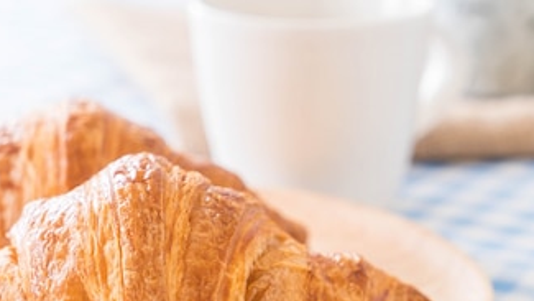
Q1. Estimate the camera's range to the white ceramic cup at (x=321, y=84).
A1. 0.858 m

